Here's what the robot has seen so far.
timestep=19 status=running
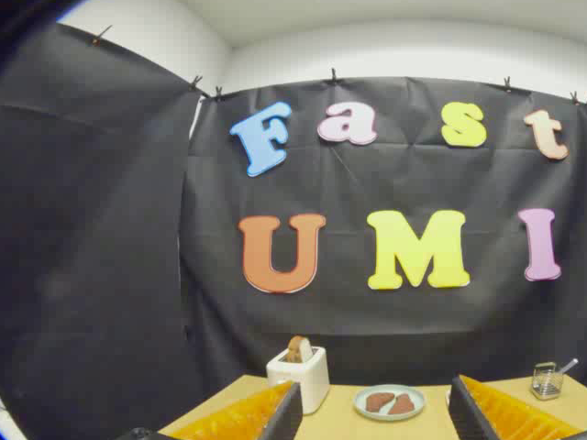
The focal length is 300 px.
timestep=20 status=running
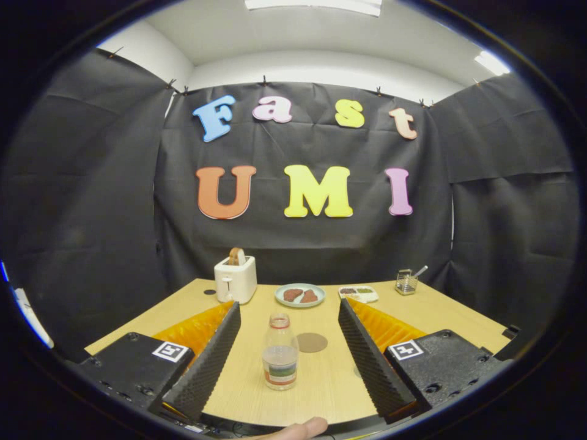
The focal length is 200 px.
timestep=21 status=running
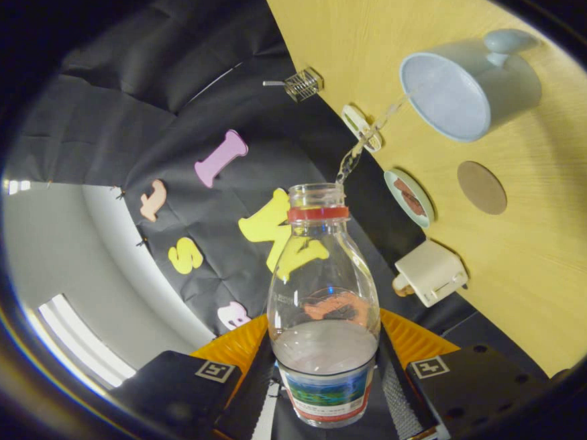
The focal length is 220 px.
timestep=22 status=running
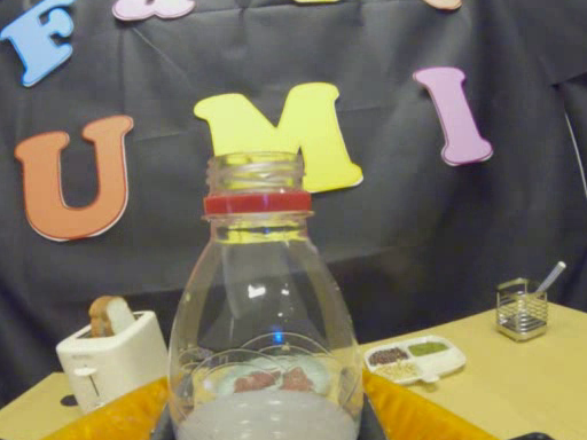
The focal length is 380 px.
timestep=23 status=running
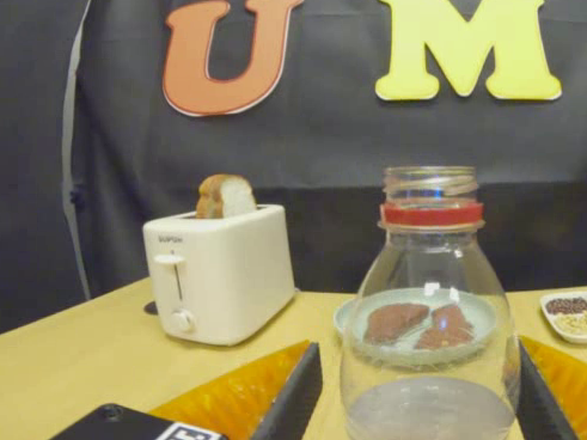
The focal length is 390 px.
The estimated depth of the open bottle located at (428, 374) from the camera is 10 centimetres.
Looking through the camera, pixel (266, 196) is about 70 centimetres away.
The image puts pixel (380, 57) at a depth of 64 centimetres.
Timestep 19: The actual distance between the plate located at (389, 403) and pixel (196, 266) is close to 87 centimetres.
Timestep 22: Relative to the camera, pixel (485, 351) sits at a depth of 57 centimetres.
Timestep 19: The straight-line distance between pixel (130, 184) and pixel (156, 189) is 12 centimetres.
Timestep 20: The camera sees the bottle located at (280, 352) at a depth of 24 centimetres.
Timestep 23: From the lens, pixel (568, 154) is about 55 centimetres away.
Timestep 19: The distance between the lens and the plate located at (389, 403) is 63 centimetres.
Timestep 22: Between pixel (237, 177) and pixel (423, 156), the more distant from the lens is pixel (423, 156).
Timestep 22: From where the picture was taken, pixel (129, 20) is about 81 centimetres away.
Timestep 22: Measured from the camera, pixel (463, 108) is 88 centimetres away.
